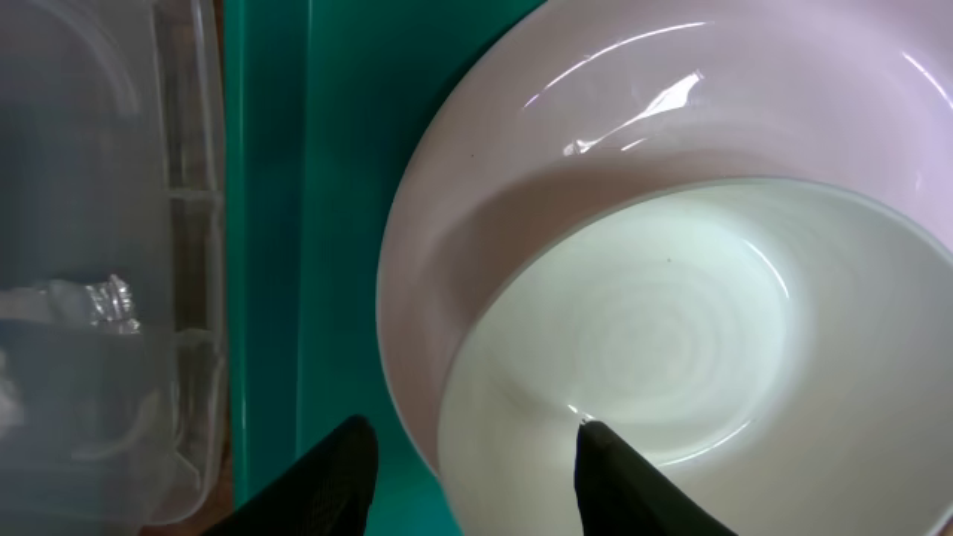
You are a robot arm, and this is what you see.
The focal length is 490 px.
Up/down to aim the fingers at the teal tray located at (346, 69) (camera frame) = Up
Up/down to aim the fingers at the round pale plate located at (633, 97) (camera frame) = Up
the round pale plate left/right of gripper = Right
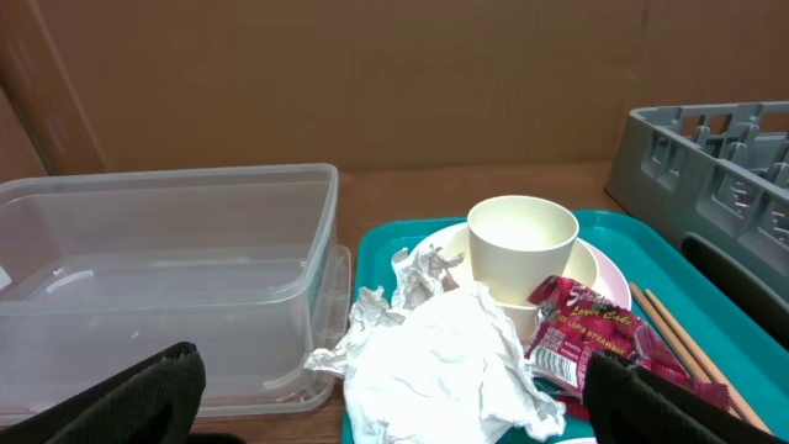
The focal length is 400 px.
the teal tray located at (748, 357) left/right of gripper = Right
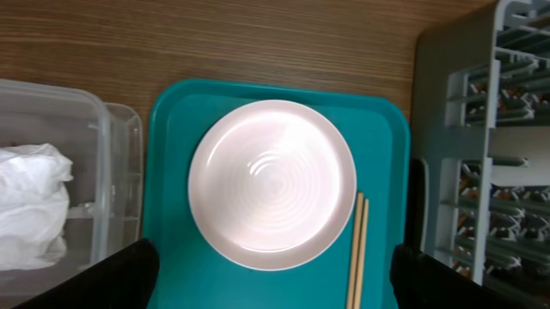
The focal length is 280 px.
the teal tray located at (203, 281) left/right of gripper = Left
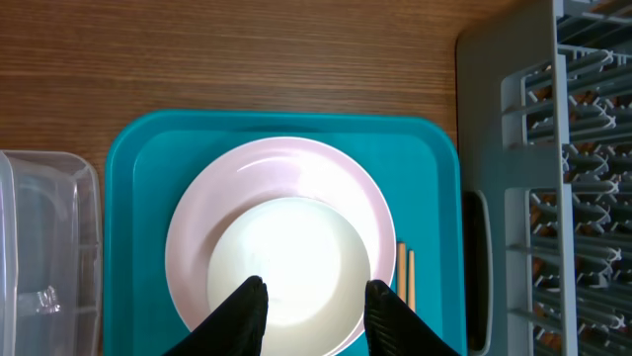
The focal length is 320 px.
the round pale plate located at (279, 167) left/right of gripper = Left
